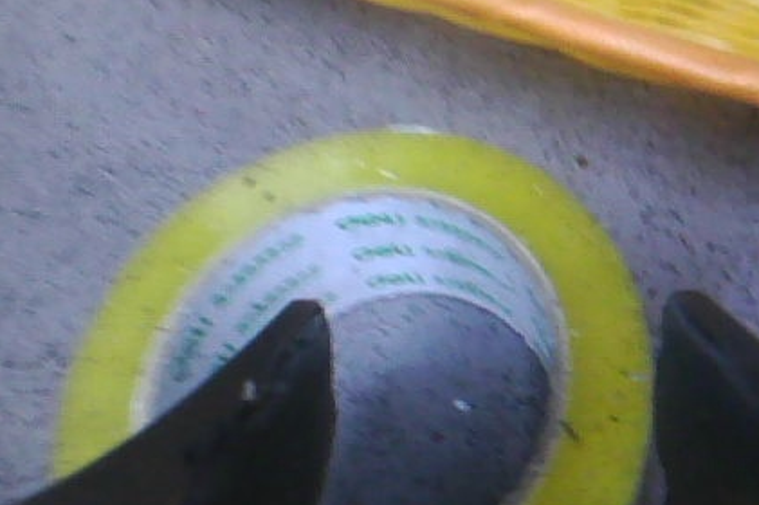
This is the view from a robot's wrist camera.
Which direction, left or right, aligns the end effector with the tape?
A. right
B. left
B.
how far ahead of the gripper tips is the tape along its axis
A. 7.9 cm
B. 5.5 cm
A.
